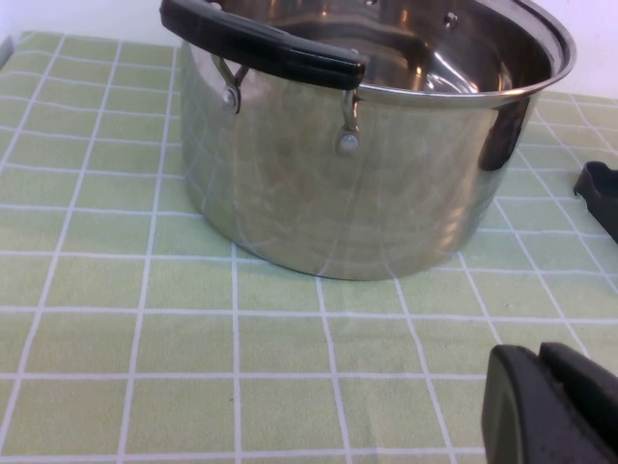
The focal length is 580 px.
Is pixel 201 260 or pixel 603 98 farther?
pixel 603 98

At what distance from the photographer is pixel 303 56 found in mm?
203

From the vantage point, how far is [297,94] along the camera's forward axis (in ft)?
0.82

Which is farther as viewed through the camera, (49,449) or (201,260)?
(201,260)

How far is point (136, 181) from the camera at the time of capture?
1.296ft

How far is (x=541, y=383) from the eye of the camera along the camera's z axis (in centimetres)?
9.4

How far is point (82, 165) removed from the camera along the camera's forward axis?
0.40 meters

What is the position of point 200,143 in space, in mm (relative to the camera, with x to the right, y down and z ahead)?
(-58, -53, 322)

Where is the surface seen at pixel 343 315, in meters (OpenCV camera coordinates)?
(0.021, 0.043, 0.328)

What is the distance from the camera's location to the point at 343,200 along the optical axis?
11.75 inches

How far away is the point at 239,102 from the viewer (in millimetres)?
270

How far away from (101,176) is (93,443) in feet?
0.65

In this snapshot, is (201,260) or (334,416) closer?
(334,416)

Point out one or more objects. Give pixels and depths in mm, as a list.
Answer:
- pot (368, 145): 272 mm

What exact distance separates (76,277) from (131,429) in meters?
0.10

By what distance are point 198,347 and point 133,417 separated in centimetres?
4.8

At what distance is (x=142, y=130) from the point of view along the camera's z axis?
446 mm
